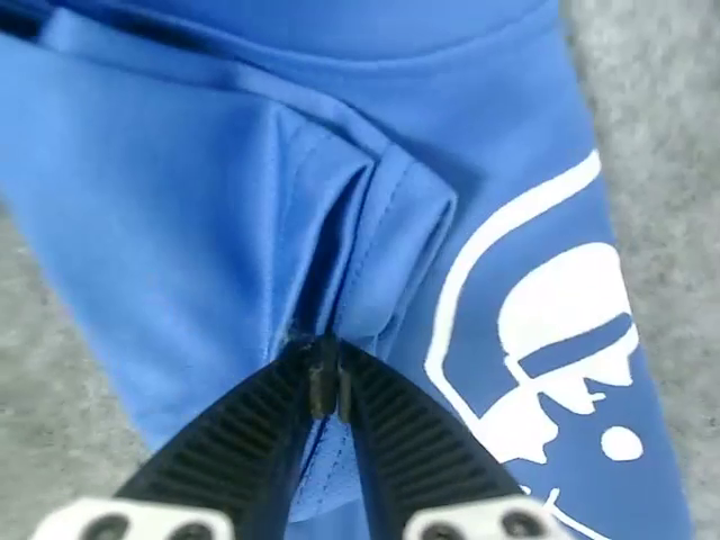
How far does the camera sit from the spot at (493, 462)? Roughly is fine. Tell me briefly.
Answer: Looks like 89 millimetres.
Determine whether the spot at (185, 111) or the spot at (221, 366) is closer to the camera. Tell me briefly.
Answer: It looks like the spot at (185, 111) is nearer.
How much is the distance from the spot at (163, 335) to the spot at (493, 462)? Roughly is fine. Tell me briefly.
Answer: They're about 87 millimetres apart.
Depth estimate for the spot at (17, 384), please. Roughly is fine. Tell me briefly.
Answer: 147 millimetres.
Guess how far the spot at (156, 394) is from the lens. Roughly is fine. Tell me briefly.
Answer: 138 millimetres from the camera.
